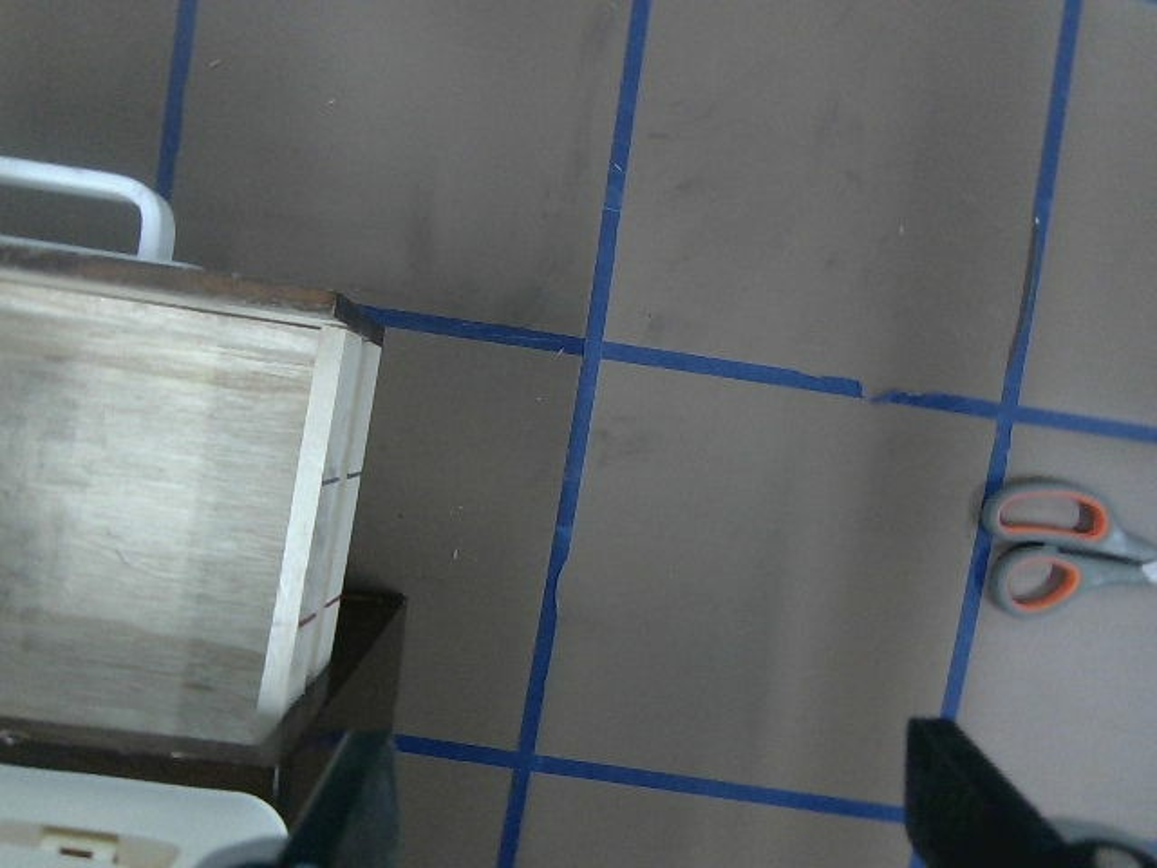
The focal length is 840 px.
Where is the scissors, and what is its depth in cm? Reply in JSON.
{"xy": [1078, 552], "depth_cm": 47.7}
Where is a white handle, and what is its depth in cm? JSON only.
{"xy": [18, 172], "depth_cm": 30.8}
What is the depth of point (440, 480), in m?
0.467
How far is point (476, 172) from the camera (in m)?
0.455
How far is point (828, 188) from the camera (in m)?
0.461
